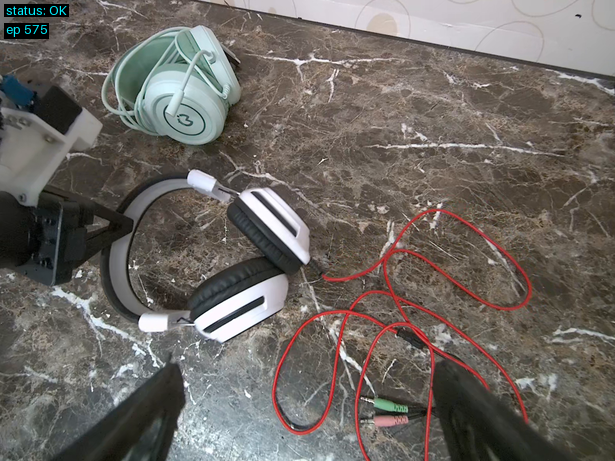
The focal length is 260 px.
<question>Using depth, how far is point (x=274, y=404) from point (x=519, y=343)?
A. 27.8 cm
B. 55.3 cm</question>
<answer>A</answer>
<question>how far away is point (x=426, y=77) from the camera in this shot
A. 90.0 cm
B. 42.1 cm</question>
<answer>B</answer>
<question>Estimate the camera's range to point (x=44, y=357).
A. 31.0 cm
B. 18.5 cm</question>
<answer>A</answer>
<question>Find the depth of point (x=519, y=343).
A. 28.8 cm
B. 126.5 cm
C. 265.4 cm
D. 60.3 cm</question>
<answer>A</answer>
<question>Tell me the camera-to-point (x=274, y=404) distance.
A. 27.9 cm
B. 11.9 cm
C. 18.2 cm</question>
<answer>A</answer>
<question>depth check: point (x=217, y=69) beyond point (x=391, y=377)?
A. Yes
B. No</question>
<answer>A</answer>
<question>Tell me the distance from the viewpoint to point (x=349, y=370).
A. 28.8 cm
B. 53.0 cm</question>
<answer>A</answer>
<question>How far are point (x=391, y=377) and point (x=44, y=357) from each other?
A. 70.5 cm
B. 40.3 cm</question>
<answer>B</answer>
